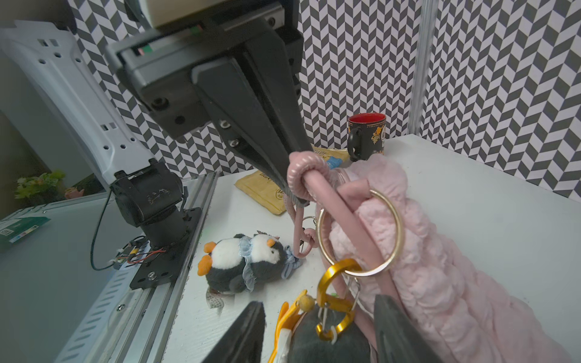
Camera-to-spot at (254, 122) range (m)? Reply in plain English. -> The camera is 0.101 meters from the spot at (254, 122).
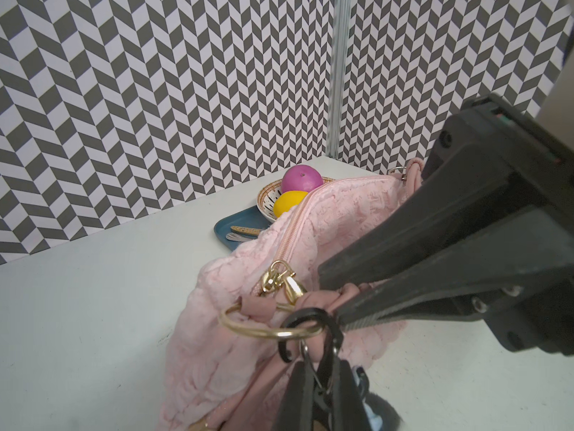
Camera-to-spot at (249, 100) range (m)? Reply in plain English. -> The camera is 0.559 meters from the spot at (249, 100).
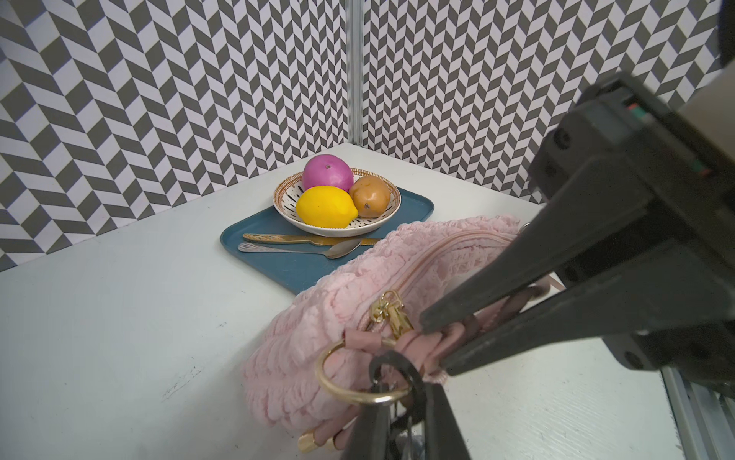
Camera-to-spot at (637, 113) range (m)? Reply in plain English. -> The camera is 0.085 meters from the spot at (637, 113).
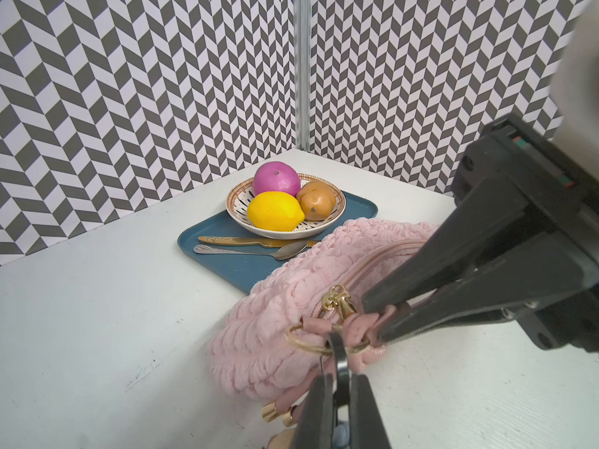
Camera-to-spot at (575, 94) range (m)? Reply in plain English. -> The camera is 0.070 meters from the spot at (575, 94).
